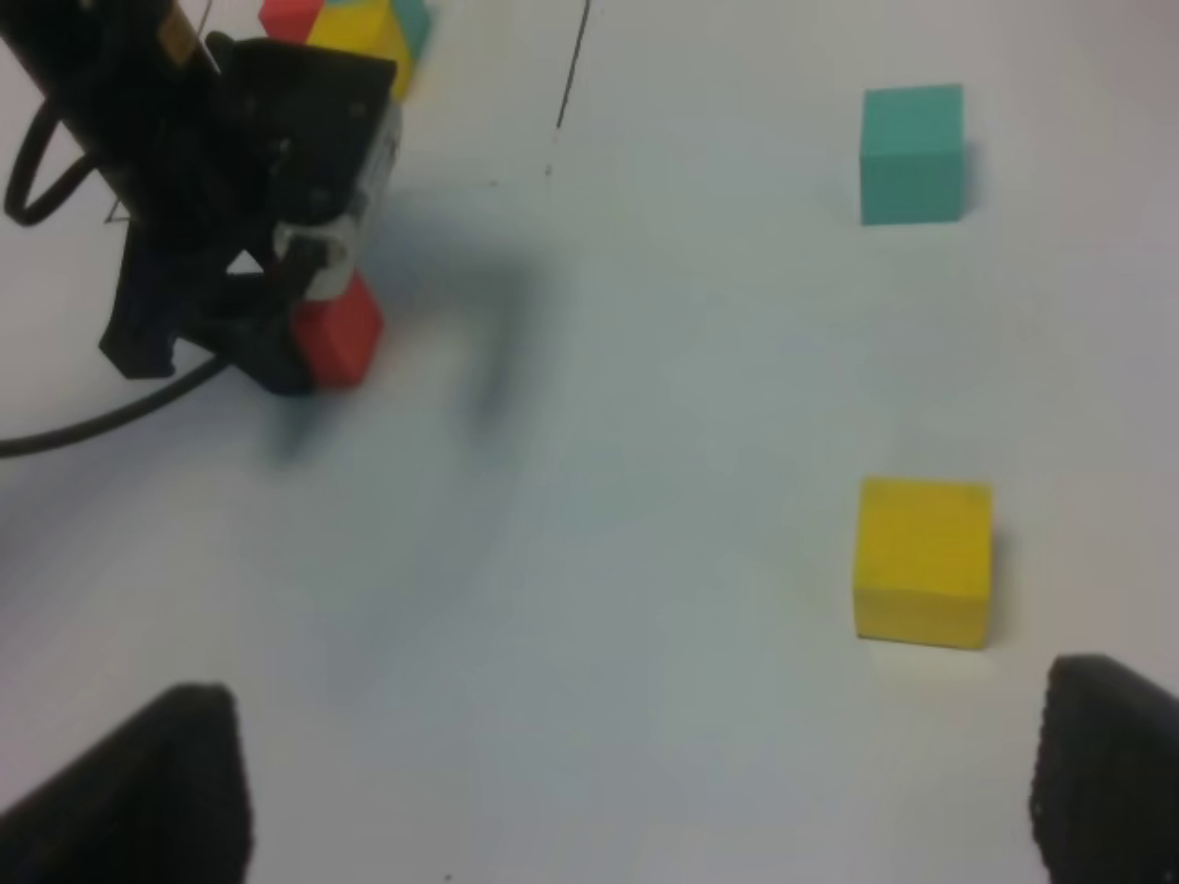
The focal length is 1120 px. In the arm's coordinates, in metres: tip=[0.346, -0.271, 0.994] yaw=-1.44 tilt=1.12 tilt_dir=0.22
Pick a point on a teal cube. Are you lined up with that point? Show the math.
Teal cube: at (914, 127)
Going straight down, the gripper lands: below the image
Offset right in the image ≈ 0.108 m
Offset up in the image ≈ 0.336 m
Image right, in the arm's axes = (cos(yaw), sin(yaw)) = (cos(-1.44), sin(-1.44)) = (0.130, -0.991)
Image up, in the arm's axes = (-sin(yaw), cos(yaw)) = (0.991, 0.130)
Move = offset right × image right + offset up × image up = 0.108 × (0.130, -0.991) + 0.336 × (0.991, 0.130) = (0.347, -0.063) m
Goal = tip + move = (0.346, -0.271) + (0.347, -0.063) = (0.693, -0.334) m
Length of the move = √(0.347² + (-0.063)²) = 0.353 m
Lined up (within 0.02 m)? 0.353 ≥ 0.02, so no
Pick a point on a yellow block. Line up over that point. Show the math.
Yellow block: at (923, 553)
Going straight down, the gripper lands: below the image
Offset right in the image ≈ 0.074 m
Offset up in the image ≈ 0.147 m
Image right, in the arm's axes = (cos(yaw), sin(yaw)) = (cos(-1.44), sin(-1.44)) = (0.130, -0.991)
Image up, in the arm's axes = (-sin(yaw), cos(yaw)) = (0.991, 0.130)
Move = offset right × image right + offset up × image up = 0.074 × (0.130, -0.991) + 0.147 × (0.991, 0.130) = (0.155, -0.054) m
Goal = tip + move = (0.346, -0.271) + (0.155, -0.054) = (0.501, -0.325) m
Length of the move = √(0.155² + (-0.054)²) = 0.164 m
Lined up to begin with (within 0.02 m)? 0.164 ≥ 0.02, so no
